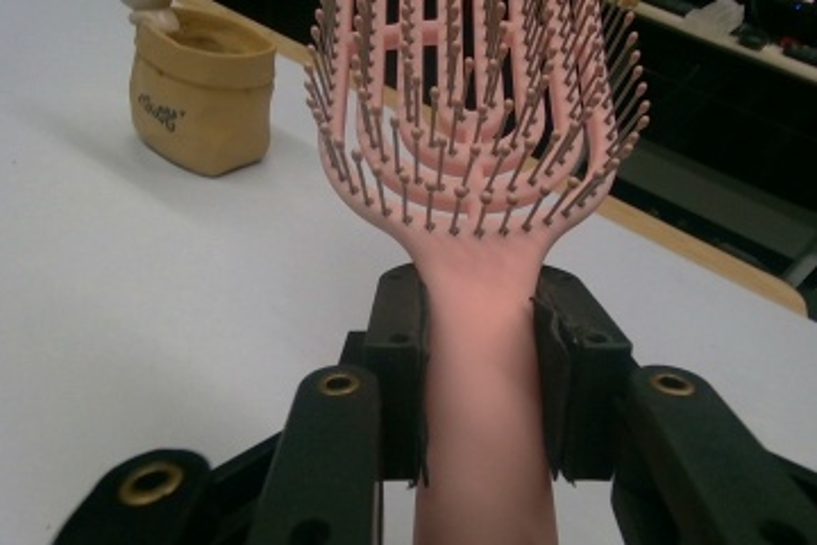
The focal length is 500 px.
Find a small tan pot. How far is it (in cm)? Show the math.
Location: (200, 82)
Opposite edges: (130, 87), (270, 97)
Size in pixels = sqrt((270 - 130)^2 + (97 - 87)^2) = 140 px
True size ≈ 8.1 cm
Distance = focal length * true size / size in pixels = 500 * 8.1 / 140 = 28.9 cm
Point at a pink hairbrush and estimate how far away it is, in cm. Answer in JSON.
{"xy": [491, 153], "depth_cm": 9.2}
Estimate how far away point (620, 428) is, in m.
0.073
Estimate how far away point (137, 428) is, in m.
0.176
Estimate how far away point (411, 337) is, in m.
0.075
